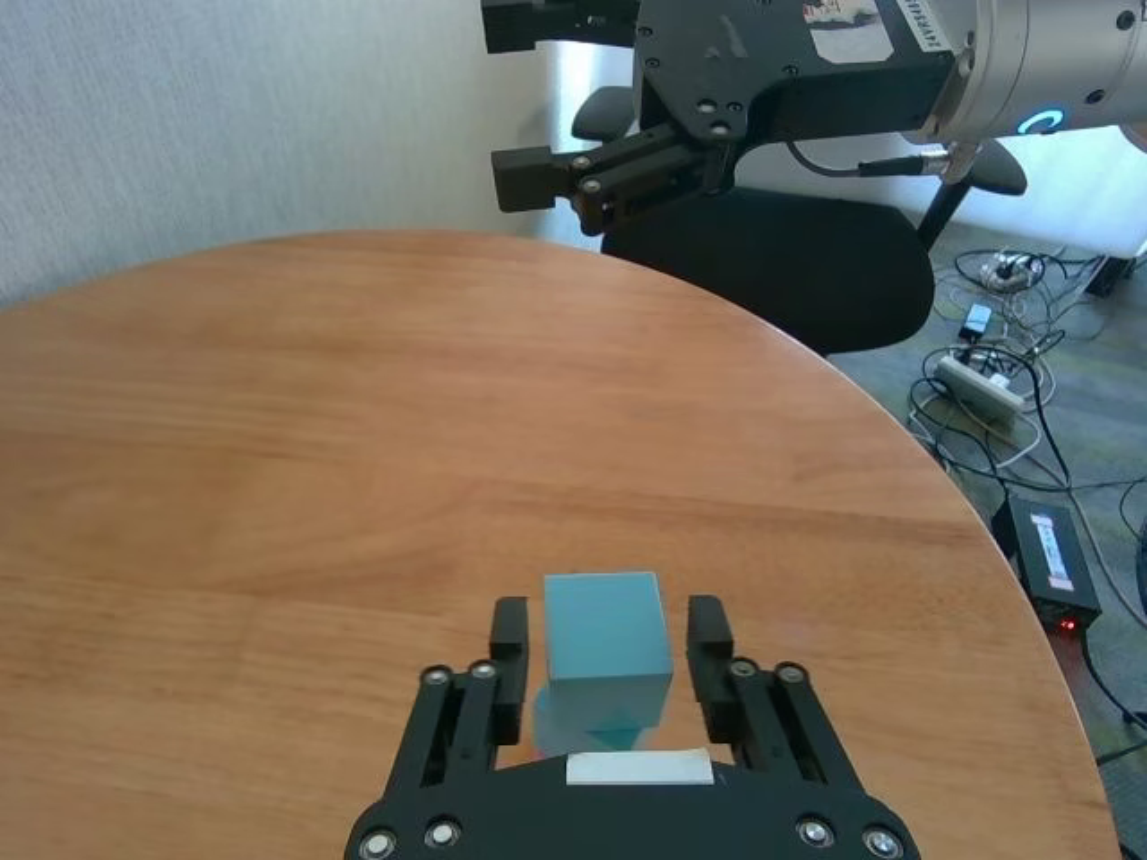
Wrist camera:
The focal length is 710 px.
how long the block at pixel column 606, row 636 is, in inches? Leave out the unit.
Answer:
1.6
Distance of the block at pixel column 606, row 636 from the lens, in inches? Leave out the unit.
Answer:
6.6
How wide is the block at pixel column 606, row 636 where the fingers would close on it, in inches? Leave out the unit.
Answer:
1.1
